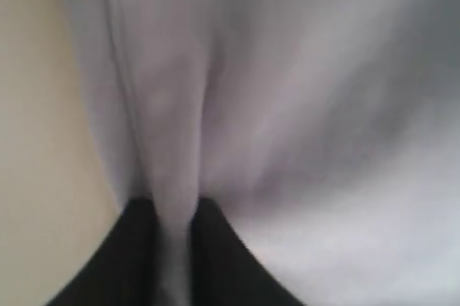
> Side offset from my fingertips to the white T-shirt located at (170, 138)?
Left 0.1 cm.
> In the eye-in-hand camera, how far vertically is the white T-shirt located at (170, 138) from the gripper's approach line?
Up 2.5 cm.
